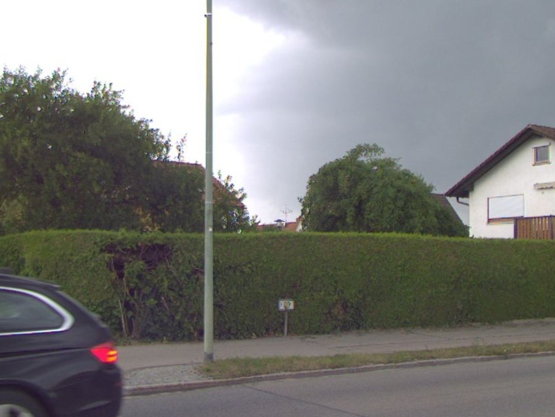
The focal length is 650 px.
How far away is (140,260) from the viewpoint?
38.5 ft

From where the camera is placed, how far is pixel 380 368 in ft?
31.4

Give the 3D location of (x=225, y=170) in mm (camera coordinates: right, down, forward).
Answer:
(-1507, -1055, 18811)

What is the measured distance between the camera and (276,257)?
42.6ft

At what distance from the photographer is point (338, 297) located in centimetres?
1418

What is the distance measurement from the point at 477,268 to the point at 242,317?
657 cm

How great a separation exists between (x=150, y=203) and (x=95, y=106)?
4008 millimetres

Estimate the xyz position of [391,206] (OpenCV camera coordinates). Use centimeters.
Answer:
(374, -2, 2240)

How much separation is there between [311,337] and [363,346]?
1.35m

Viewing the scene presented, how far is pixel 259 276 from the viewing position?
1275 cm

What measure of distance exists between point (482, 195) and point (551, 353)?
26923 millimetres

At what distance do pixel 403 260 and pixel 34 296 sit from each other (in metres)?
10.5

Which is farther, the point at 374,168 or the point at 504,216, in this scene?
the point at 504,216

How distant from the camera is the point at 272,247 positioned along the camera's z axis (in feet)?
42.6

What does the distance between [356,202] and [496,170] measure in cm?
1509

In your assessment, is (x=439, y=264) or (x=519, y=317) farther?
(x=519, y=317)

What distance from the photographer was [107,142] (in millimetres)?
16196

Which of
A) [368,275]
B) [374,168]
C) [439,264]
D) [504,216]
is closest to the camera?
[368,275]

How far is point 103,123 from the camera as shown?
16638 millimetres

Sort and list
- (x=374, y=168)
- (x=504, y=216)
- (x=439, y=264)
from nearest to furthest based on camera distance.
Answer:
(x=439, y=264), (x=374, y=168), (x=504, y=216)

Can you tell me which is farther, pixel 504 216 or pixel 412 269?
pixel 504 216

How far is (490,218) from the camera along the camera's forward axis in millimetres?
37281

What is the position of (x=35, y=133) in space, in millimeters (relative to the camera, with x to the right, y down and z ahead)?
(-6060, -1818, 15947)
